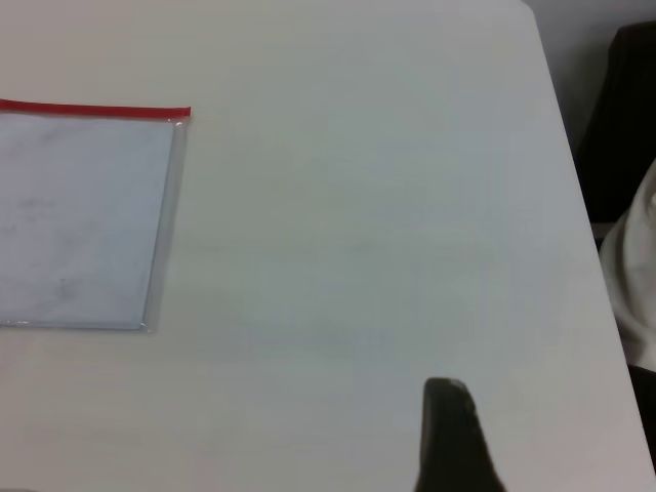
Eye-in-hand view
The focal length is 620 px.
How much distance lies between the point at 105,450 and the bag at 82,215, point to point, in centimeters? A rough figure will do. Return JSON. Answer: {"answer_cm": 21}
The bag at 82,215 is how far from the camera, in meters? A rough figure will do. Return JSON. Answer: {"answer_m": 0.55}
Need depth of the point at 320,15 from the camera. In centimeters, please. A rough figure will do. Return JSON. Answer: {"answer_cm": 72}
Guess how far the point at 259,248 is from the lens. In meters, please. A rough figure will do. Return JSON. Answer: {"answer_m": 0.55}
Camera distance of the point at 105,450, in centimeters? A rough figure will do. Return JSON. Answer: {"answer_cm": 45}
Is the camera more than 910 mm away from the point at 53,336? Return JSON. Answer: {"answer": false}
